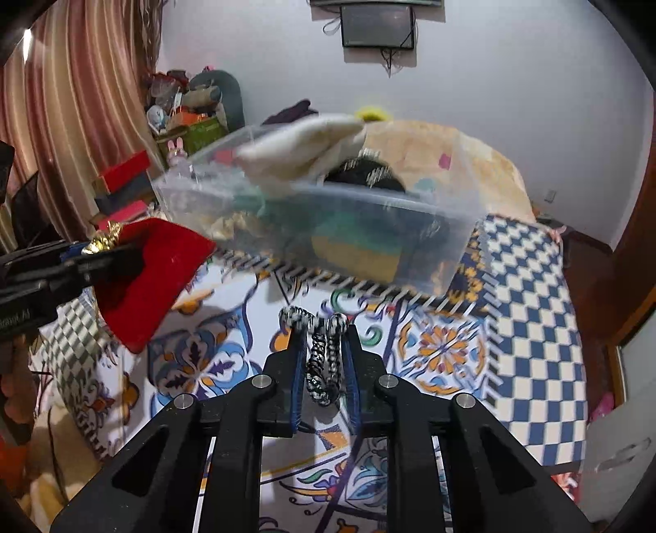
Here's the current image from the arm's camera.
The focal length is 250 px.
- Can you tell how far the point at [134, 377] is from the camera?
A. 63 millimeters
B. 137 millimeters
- B.
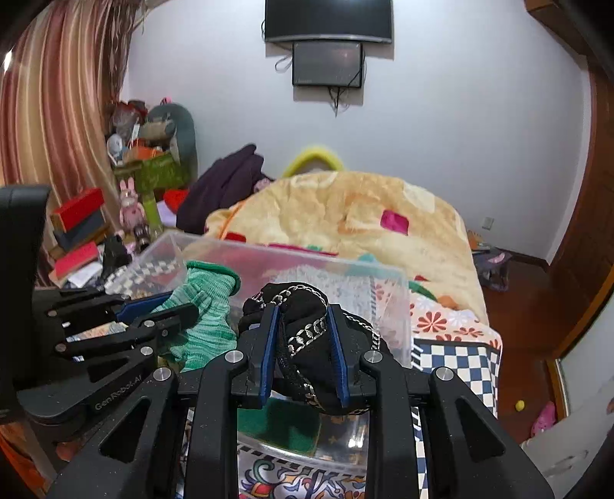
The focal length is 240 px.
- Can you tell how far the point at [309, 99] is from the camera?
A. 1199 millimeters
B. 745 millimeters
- A.
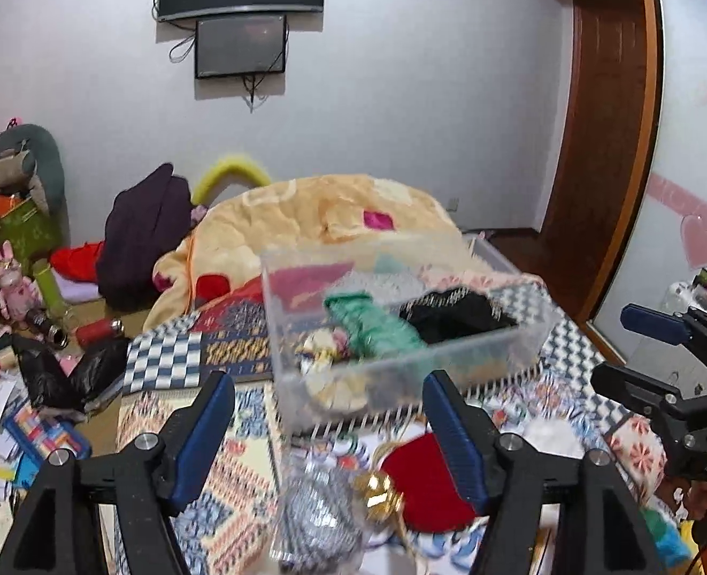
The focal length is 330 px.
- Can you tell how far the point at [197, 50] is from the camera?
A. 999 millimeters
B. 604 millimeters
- A.
